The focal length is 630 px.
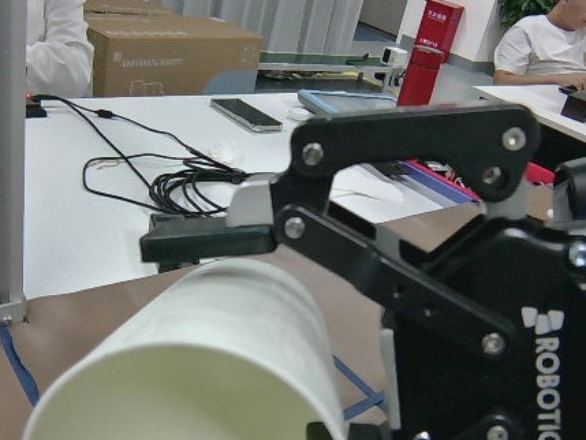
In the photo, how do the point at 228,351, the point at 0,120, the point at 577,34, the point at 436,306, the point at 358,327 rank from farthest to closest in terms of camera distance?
the point at 577,34 → the point at 358,327 → the point at 0,120 → the point at 436,306 → the point at 228,351

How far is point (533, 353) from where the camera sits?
0.160m

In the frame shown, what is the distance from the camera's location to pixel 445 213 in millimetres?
934

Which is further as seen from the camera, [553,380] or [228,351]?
[553,380]

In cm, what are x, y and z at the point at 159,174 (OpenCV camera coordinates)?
(-21.5, -7.3, 102.4)

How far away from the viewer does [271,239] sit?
0.553 ft

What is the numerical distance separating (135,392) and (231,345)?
2.50 inches

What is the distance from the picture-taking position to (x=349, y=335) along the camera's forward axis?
0.620 meters

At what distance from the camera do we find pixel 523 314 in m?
0.160

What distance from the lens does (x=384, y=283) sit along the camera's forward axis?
161mm

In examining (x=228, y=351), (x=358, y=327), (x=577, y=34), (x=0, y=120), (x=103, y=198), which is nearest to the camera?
(x=228, y=351)

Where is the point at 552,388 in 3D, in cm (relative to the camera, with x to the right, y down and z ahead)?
(6.7, 4.3, 16.1)

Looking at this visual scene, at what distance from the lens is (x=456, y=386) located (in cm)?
16.7

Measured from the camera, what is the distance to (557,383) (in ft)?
0.526

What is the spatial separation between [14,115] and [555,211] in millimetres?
361

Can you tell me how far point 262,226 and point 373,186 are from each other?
1013 millimetres

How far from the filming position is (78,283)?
0.726 metres

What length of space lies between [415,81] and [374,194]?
0.943ft

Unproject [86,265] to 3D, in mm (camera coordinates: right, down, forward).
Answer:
(-246, 55, 760)

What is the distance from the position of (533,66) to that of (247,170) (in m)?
1.904

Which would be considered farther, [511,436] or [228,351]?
[511,436]

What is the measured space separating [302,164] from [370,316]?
0.515m

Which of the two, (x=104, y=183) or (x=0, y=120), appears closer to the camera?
(x=0, y=120)
